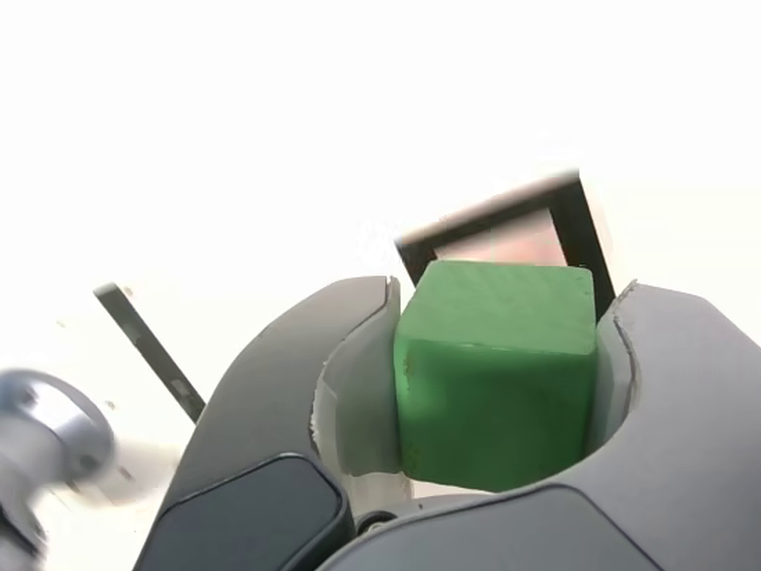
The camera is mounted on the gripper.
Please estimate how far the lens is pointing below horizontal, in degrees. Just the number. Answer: 62
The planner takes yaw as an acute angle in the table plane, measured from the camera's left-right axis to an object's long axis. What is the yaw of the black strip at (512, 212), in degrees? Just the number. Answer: 25
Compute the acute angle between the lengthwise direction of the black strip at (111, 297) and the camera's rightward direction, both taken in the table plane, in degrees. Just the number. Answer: 63
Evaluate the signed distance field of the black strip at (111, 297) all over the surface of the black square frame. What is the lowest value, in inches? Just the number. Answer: 7
